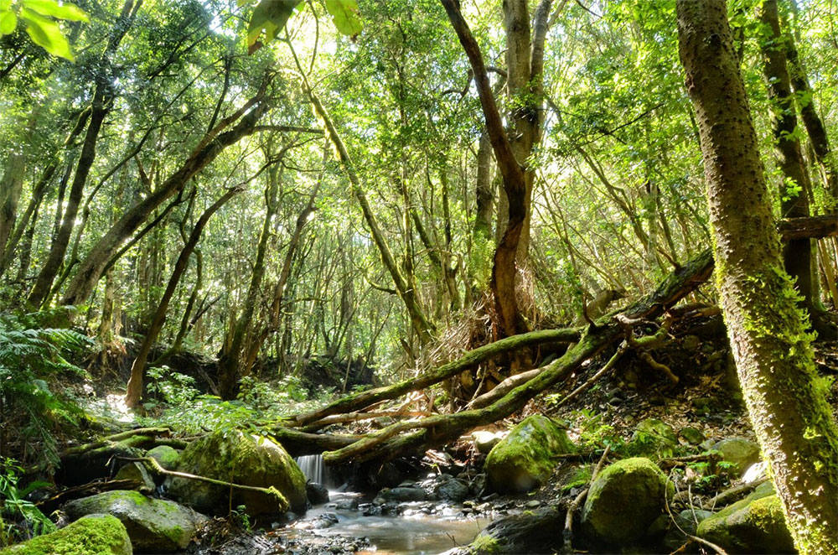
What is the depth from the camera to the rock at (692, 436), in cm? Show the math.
Edges: (681, 428), (702, 442)
Physical size across the view: about 29.7 cm
Size in the image = sqrt((702 - 681)^2 + (442 - 428)^2) = 25 px
Focal length: about 480 px
Distance from the camera = focal length * physical size / size in the image = 480 * 29.7 / 25 = 570.2 cm
